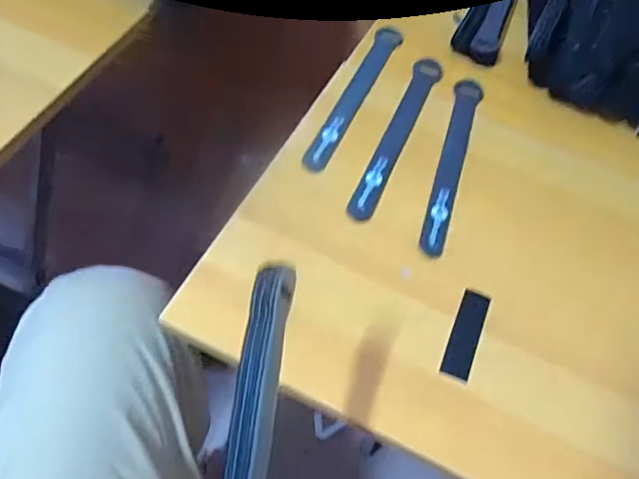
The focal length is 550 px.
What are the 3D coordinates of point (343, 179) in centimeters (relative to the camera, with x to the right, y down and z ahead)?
(1.9, -4.8, 43.8)

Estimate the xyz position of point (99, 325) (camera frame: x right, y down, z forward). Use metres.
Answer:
(-0.153, 0.060, 0.383)

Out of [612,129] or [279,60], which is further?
[279,60]

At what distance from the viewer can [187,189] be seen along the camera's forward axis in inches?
23.89

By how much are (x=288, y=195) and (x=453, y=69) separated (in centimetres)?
22.2

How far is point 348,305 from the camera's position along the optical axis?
38.2 cm

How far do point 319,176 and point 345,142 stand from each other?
0.144 ft

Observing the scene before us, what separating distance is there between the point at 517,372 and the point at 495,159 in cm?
18.5

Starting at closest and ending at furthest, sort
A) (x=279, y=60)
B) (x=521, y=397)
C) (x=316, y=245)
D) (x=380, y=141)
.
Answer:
(x=521, y=397), (x=316, y=245), (x=380, y=141), (x=279, y=60)

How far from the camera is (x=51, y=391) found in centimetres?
35.8

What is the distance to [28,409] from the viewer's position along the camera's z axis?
1.165ft

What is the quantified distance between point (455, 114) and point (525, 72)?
9.5cm

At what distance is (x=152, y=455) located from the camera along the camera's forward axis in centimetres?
36.7

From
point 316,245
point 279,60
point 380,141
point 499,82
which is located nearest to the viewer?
point 316,245

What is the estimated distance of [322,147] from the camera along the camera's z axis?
452 millimetres

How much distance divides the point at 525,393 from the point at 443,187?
0.17 meters

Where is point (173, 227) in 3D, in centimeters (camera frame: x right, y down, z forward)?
(-16.1, -1.3, 60.5)

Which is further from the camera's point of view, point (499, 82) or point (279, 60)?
point (279, 60)

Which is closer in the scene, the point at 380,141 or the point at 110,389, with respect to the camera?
the point at 110,389

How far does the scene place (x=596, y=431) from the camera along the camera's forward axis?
348 millimetres

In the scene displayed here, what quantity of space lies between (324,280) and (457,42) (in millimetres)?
293

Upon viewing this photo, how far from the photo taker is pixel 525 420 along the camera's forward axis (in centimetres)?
35.1

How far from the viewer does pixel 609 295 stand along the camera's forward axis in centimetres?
38.6
